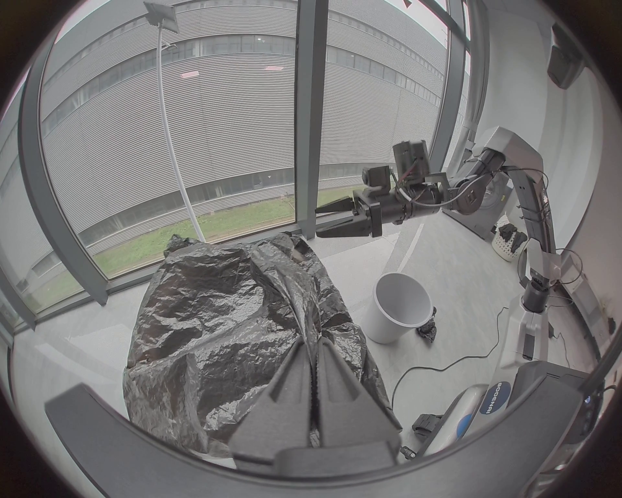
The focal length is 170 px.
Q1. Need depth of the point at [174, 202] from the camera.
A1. ~64.6 cm

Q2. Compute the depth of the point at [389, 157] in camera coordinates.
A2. ~109.6 cm

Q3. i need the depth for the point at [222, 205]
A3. ~79.2 cm

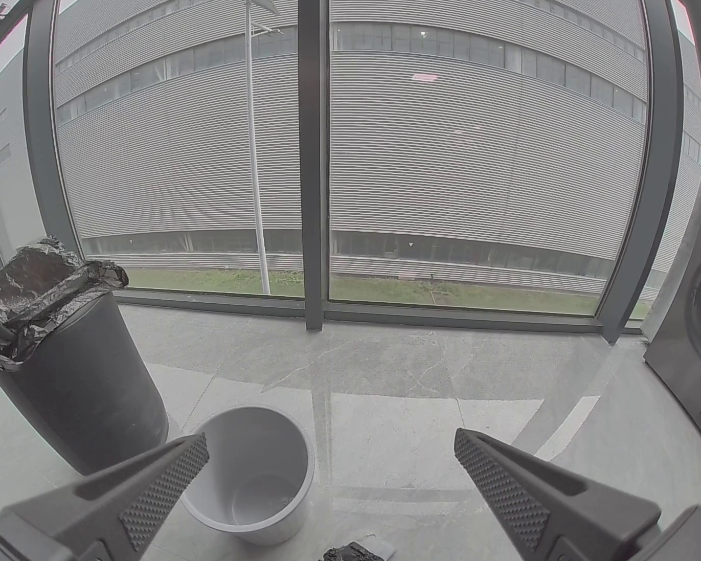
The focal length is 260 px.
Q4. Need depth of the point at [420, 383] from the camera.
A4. ~76.7 cm

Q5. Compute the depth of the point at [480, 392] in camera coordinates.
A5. ~73.1 cm

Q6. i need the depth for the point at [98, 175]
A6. ~87.7 cm

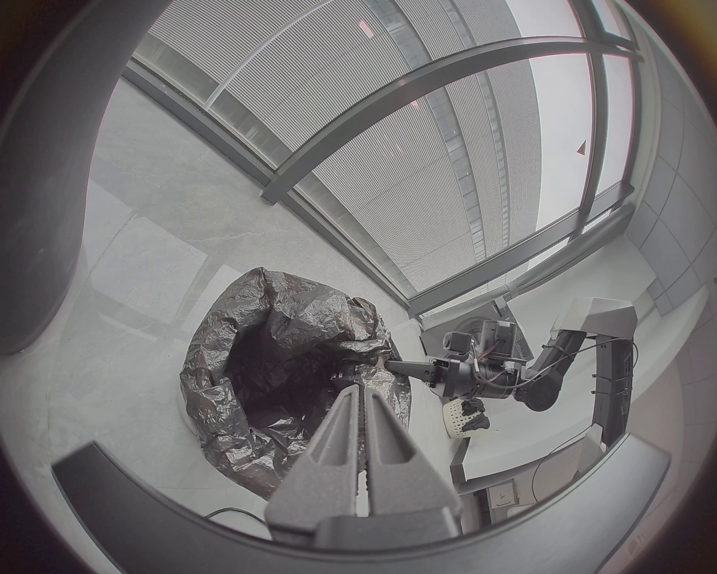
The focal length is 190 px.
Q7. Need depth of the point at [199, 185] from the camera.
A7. ~38.3 cm

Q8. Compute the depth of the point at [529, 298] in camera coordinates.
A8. ~128.8 cm

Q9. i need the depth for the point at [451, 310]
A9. ~163.7 cm

